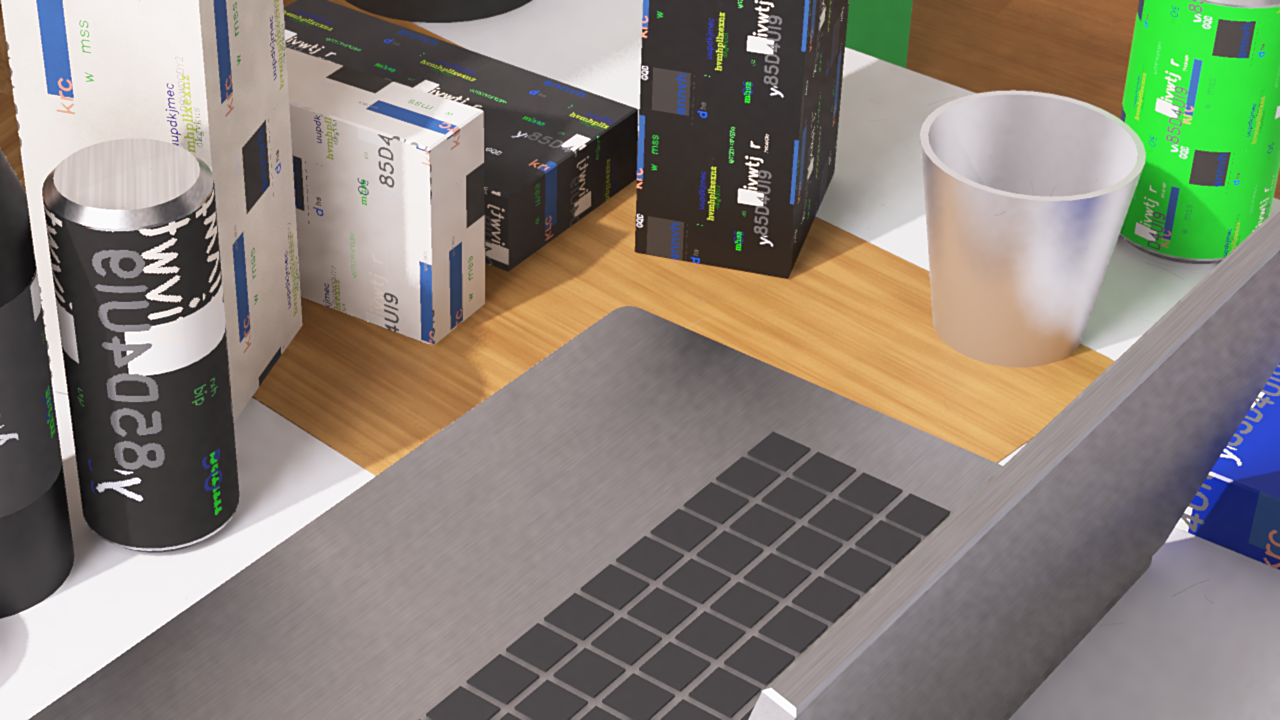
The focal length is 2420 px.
**Question:** How wide must the gripper open to fit around the can near (144, 341)? Tell me briefly.
**Answer:** About 5.2 cm.

**Question:** Give me the width of the cup near (1019, 246), please. Tell me briefly.
**Answer:** I'd estimate 7.3 cm.

**Question:** So how long's the cup near (1019, 246)? Tell me briefly.
**Answer:** It's about 10.6 cm long.

**Question:** Report the depth value at the cup near (1019, 246). Tell me briefly.
**Answer:** Around 87.8 cm.

**Question:** I need the length of the can near (144, 341). Tell me briefly.
**Answer:** It measures roughly 13.9 cm.

